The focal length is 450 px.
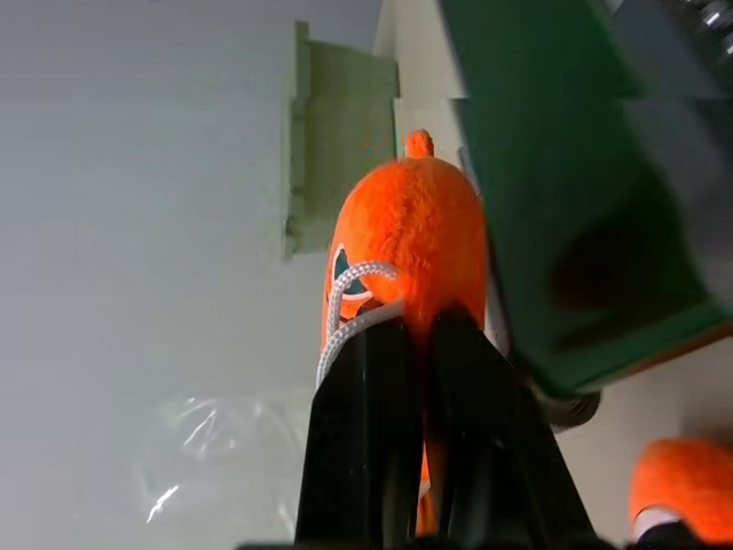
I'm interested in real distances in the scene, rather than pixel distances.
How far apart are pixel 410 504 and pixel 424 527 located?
1.0 cm

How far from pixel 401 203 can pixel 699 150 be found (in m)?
0.08

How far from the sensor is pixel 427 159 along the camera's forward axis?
0.10 meters

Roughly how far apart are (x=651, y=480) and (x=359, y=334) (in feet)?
0.46

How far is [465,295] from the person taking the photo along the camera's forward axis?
8.5 centimetres

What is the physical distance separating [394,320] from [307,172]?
1.505 feet

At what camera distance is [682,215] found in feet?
0.37

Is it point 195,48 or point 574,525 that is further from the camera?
point 195,48

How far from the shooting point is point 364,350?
0.07m

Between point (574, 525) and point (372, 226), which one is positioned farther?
point (372, 226)

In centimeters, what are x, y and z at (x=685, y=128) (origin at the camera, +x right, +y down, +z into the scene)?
(8.1, -3.8, 11.4)

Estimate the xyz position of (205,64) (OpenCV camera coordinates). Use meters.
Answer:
(-0.290, -0.380, 0.803)

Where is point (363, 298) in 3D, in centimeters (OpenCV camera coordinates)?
(-0.1, 0.4, 8.6)

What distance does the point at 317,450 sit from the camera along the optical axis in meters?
0.06

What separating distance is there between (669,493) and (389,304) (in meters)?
0.13

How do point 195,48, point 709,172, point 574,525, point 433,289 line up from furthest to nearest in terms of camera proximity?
point 195,48 > point 709,172 > point 433,289 > point 574,525

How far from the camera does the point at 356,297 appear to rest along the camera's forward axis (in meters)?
0.09

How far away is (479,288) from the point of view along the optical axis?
0.09 meters

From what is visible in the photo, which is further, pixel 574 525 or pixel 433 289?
pixel 433 289

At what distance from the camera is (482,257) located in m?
0.09

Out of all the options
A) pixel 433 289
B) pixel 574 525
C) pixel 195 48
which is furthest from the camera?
pixel 195 48

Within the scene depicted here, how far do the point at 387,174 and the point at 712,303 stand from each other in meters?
0.08

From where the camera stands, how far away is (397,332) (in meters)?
0.07
